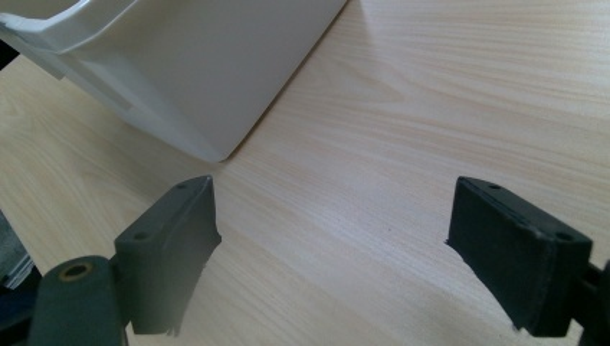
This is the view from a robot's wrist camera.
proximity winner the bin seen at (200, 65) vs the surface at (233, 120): The bin seen at (200, 65)
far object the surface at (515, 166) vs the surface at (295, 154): The surface at (295, 154)
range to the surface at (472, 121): 18.8 cm
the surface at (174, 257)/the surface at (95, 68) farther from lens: The surface at (95, 68)
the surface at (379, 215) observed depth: 17.8 cm
